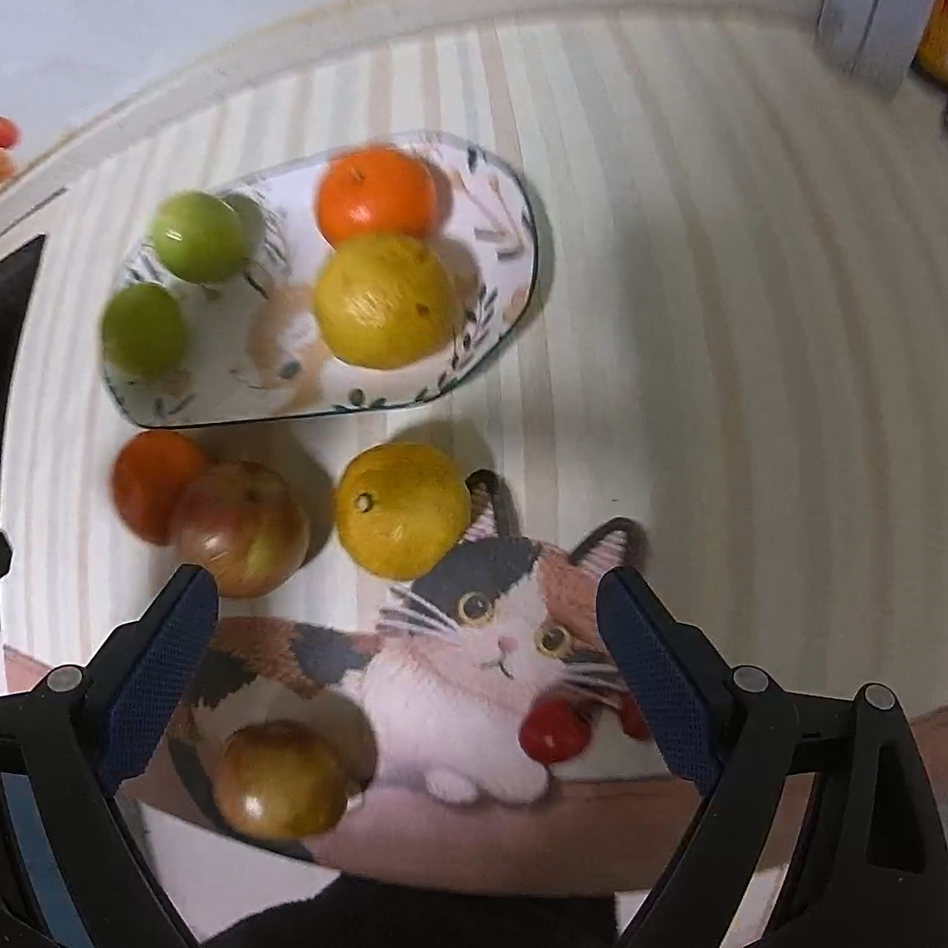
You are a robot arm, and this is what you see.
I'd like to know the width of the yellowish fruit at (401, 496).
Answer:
5.3 centimetres
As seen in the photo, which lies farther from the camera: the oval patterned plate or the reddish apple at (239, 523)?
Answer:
The oval patterned plate
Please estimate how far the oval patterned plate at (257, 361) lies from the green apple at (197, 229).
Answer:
8.3 centimetres
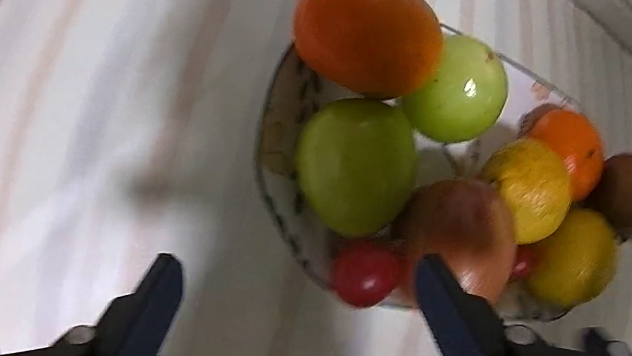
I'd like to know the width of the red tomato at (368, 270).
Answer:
3.0 centimetres
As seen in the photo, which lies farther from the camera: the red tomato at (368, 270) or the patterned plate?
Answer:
The patterned plate
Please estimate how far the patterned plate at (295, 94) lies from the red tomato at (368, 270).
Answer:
8.8 centimetres
